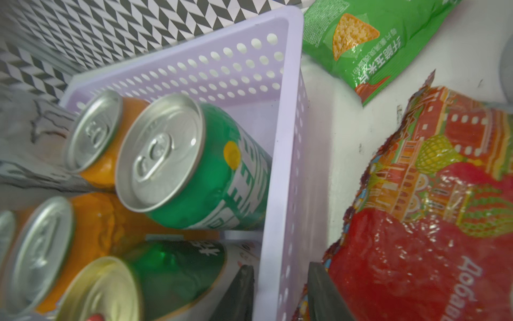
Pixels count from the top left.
- gripper advance needed to reach the green snack bag at 364,38: 13.4 centimetres.
- distance from fingertips to the orange can at 109,114: 13.2 centimetres.
- offset from gripper axis to the red snack bag at 419,261: Right 8.0 centimetres / up 0.3 centimetres.
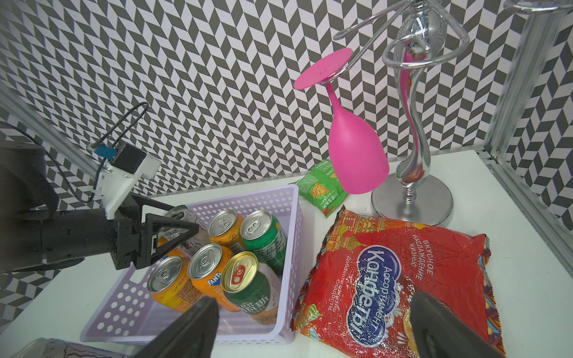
- gripper advance needed to reach the green snack bag at 321,190: 34.3 centimetres.
- distance from fingertips to the red snack bag at 380,259: 23.8 centimetres.
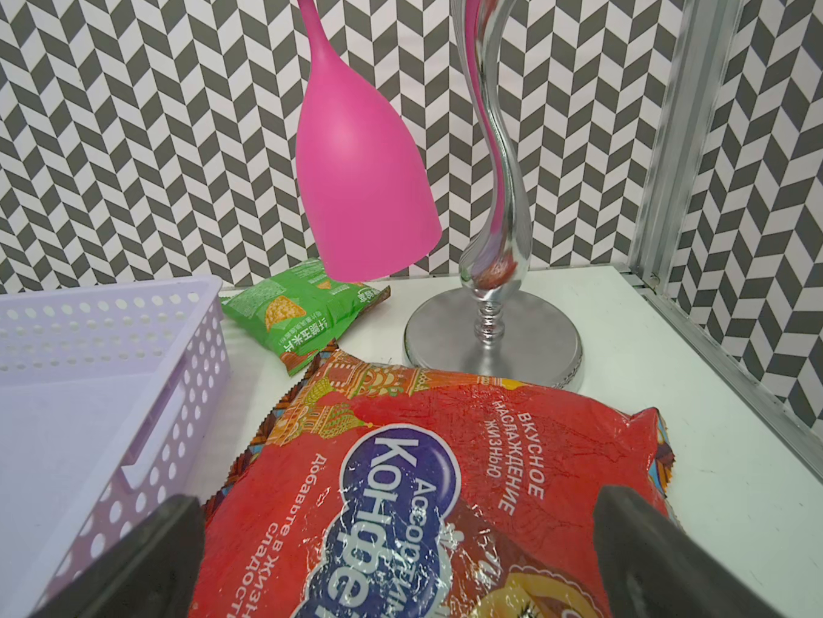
- gripper advance needed to reach the crinkled green snack bag at 299,309: 25.7 centimetres.
- distance from fingertips to the red snack bag at 412,499: 11.3 centimetres.
